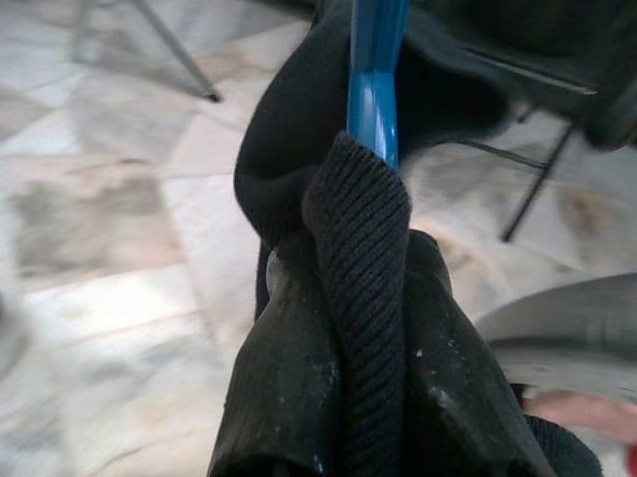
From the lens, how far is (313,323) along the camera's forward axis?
0.06m

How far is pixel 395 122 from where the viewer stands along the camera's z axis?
8.6cm

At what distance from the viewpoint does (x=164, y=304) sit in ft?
2.51

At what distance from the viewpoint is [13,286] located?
75.3 cm

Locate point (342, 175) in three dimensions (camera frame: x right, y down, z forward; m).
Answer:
(0.004, -0.010, 0.060)

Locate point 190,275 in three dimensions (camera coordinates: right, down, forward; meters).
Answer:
(-0.260, 0.070, 0.800)

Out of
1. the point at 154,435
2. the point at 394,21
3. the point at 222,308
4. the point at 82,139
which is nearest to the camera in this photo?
the point at 394,21

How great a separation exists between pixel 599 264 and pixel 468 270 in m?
0.32

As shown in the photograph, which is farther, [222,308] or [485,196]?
[485,196]

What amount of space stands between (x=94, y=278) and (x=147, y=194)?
213 mm

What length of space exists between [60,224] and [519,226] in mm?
991

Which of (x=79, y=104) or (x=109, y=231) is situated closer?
(x=109, y=231)

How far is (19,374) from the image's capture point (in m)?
0.67

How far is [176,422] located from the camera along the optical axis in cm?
66.9

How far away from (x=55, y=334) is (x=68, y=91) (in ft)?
2.04

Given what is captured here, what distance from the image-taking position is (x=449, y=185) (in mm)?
962

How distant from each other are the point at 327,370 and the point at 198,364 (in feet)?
2.39

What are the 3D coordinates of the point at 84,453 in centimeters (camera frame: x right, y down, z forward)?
(-37.8, 34.2, 63.1)

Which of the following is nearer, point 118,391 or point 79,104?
point 118,391

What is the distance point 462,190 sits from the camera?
95.8 cm

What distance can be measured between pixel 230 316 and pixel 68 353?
28.8 cm

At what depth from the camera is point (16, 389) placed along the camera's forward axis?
2.169ft

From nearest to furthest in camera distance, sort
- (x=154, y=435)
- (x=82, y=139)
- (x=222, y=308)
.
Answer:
(x=154, y=435), (x=222, y=308), (x=82, y=139)
